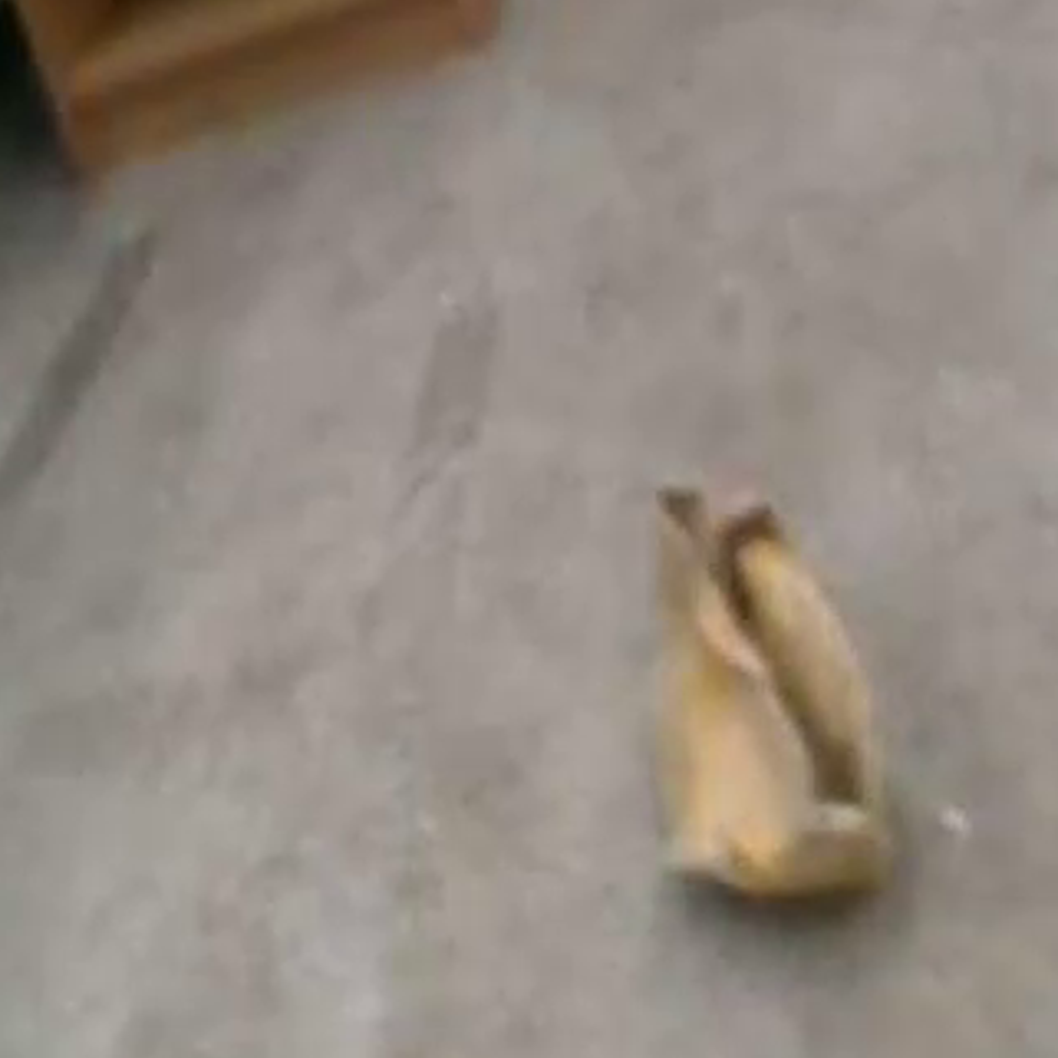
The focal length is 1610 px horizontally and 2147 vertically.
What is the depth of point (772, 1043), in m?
0.59
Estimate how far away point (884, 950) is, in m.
0.60
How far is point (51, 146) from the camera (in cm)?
156.4
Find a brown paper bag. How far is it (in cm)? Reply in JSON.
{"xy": [779, 815], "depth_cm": 59.8}
